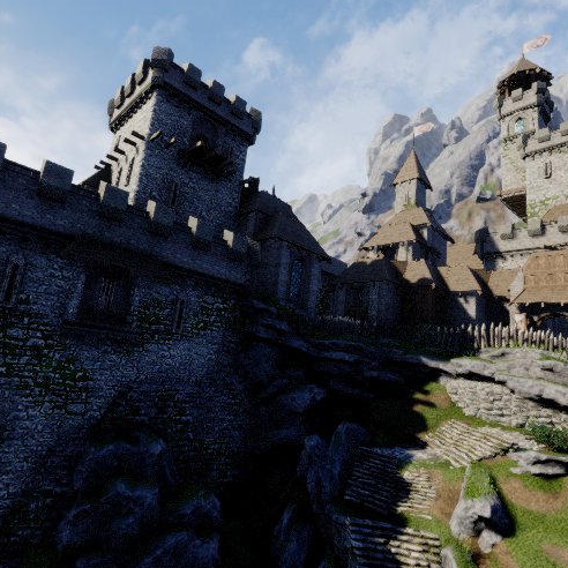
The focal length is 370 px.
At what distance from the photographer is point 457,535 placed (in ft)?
54.6

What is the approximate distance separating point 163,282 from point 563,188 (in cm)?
5376

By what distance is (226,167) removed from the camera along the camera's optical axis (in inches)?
1349

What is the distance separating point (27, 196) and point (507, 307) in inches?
1558

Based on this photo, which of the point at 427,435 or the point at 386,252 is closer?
the point at 427,435

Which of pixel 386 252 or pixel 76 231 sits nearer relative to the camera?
pixel 76 231

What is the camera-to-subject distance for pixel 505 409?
24.9 meters

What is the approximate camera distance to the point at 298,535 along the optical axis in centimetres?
1966

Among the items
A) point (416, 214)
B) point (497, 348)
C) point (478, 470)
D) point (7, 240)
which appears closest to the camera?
point (7, 240)

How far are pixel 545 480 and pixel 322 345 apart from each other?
49.3ft

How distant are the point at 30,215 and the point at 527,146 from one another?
61.9 meters

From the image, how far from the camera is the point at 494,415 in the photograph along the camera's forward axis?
25.1m

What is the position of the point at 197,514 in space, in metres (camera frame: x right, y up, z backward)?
(-4.55, -12.01, -19.32)

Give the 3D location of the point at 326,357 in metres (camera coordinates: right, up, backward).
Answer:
(3.10, -5.51, -28.16)

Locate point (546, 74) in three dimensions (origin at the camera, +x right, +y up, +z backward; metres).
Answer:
(40.47, 32.50, -58.47)

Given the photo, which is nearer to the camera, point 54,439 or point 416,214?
point 54,439

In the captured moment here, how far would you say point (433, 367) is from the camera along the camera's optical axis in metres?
28.1

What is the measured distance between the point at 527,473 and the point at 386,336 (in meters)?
17.7

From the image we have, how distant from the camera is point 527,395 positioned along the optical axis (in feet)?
79.4

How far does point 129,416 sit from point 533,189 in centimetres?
5784

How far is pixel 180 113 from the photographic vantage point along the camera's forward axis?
3114 centimetres

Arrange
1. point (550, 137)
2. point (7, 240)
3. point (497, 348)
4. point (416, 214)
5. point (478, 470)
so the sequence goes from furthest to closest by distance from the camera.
point (550, 137), point (416, 214), point (497, 348), point (478, 470), point (7, 240)

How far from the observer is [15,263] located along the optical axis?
1763 cm
